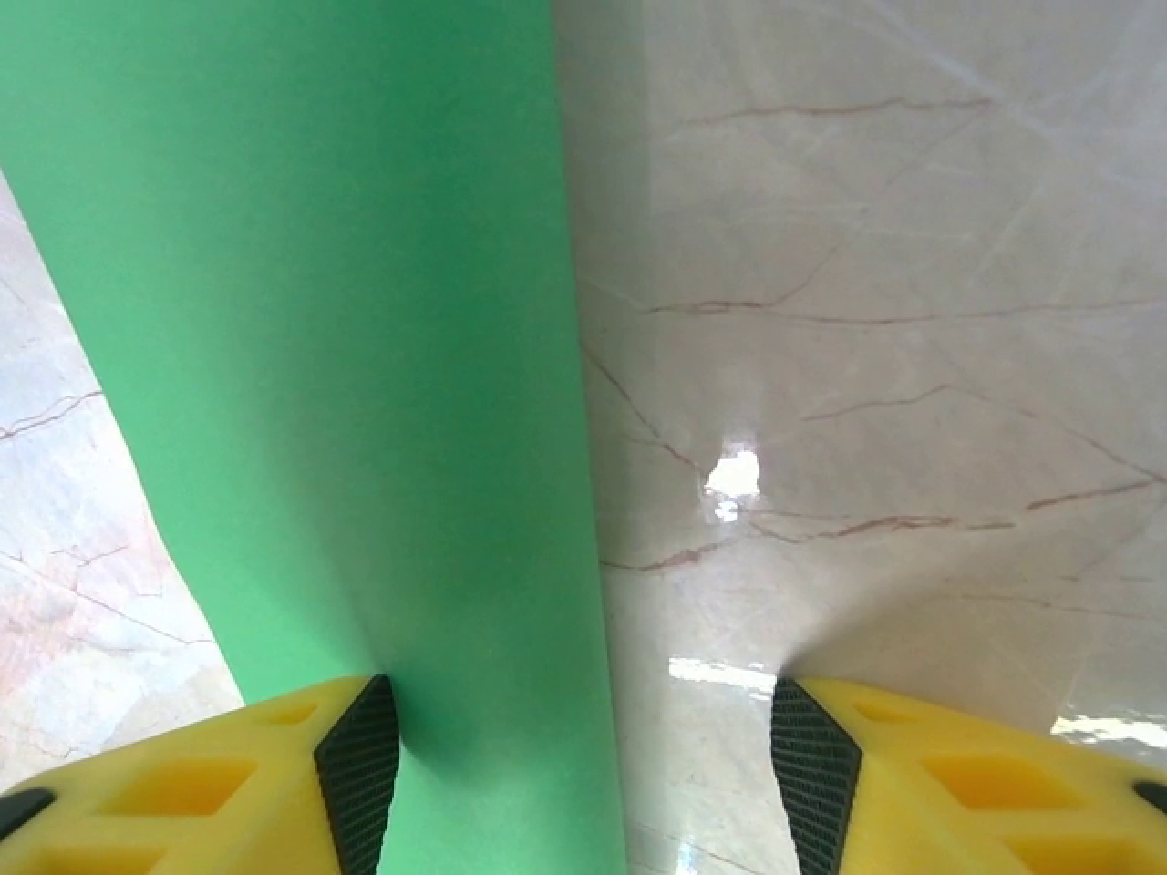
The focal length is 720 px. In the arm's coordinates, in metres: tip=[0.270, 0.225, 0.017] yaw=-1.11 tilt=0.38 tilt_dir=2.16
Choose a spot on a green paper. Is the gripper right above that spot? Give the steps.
Green paper: at (294, 201)
Going straight down, the gripper lands at: (600, 680)
Offset right in the picture ≈ -0.034 m
Offset up in the picture ≈ 0.062 m
Picture right, in the arm's axes = (cos(yaw), sin(yaw)) = (cos(-1.11), sin(-1.11)) = (0.445, -0.896)
Picture up, in the arm's axes = (-sin(yaw), cos(yaw)) = (0.896, 0.445)
Move = offset right * picture right + offset up * picture up = -0.034 * (0.445, -0.896) + 0.062 * (0.896, 0.445) = (0.040, 0.058) m
Goal = tip + move = (0.270, 0.225) + (0.040, 0.058) = (0.310, 0.283) m
Distance to move = sqrt(0.040^2 + 0.058^2) = 0.070 m
Lined up (within 0.02 m)? 0.070 >= 0.02, so no
